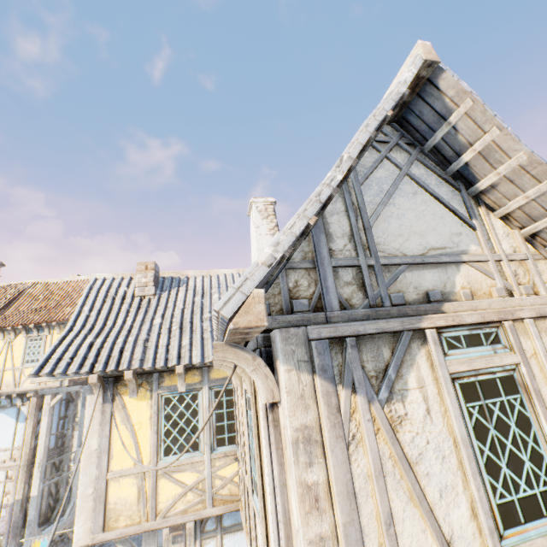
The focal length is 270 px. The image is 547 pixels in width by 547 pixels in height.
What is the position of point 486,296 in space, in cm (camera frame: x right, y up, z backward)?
(252, -27, -324)

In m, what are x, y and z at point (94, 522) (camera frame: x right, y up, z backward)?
(-3.36, -4.67, -5.12)

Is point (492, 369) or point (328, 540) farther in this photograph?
point (492, 369)

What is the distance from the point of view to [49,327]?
1311cm

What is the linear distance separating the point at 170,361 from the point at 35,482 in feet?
38.7

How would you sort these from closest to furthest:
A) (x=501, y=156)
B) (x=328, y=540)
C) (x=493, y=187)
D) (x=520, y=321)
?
(x=328, y=540)
(x=520, y=321)
(x=501, y=156)
(x=493, y=187)

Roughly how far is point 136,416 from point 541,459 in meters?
6.50

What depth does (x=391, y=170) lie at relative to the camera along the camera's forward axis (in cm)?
363

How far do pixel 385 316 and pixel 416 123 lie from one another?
2751 millimetres

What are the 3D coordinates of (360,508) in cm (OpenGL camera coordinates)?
(68, -183, -213)

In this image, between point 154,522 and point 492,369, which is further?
point 154,522

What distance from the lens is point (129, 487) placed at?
5.43m

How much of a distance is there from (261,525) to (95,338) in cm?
541

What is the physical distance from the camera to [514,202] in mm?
3463

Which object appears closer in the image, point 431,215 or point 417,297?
point 417,297

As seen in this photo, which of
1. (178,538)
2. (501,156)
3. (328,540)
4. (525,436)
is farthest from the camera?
(178,538)

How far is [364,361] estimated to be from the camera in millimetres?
2545

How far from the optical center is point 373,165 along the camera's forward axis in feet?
11.6

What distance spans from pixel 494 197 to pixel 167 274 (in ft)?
27.7

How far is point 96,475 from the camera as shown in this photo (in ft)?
17.7

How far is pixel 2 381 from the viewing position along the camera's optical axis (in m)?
12.4

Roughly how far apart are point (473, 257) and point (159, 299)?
291 inches

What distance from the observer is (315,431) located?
7.40 feet
